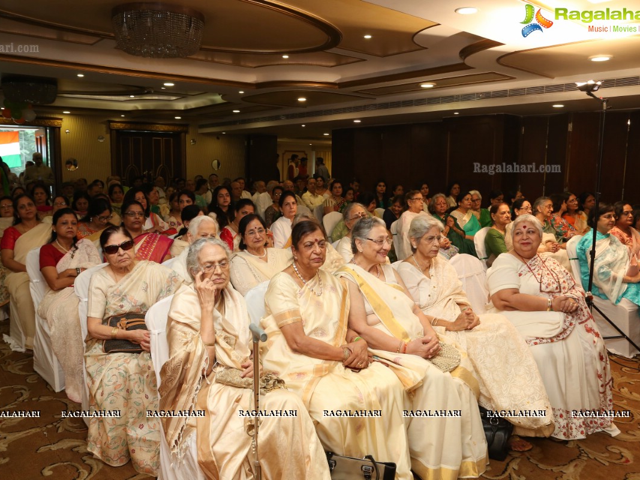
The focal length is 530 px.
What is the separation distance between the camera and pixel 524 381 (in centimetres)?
290

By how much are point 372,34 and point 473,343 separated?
3614 mm

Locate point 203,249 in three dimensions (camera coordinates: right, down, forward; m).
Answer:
(-0.53, 0.04, 2.39)

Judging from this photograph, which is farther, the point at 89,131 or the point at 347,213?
the point at 89,131

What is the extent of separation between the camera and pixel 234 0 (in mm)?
4266

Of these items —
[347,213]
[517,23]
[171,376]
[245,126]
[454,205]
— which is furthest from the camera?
[245,126]

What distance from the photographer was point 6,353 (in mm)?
4329

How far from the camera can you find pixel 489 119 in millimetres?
9170

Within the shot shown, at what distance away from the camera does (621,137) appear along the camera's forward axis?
28.4ft

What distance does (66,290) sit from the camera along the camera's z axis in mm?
3589

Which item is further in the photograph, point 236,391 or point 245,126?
point 245,126

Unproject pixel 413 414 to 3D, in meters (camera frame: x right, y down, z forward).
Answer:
(0.46, 0.86, 2.62)

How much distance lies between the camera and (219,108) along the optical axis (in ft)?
35.0

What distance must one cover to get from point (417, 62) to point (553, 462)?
5190 mm

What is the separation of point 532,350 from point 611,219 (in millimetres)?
2107

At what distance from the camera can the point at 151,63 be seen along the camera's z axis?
21.6 ft

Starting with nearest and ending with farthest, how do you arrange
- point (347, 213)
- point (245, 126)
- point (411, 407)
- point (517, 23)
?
1. point (411, 407)
2. point (517, 23)
3. point (347, 213)
4. point (245, 126)

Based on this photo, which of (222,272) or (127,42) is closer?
(222,272)

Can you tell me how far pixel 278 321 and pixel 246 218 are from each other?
4.54 feet

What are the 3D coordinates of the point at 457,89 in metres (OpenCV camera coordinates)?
(2.08, -2.28, 8.09)

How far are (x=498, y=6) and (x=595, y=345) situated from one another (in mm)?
2348

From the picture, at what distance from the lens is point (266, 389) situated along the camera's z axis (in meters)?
2.21

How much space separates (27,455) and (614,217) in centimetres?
470
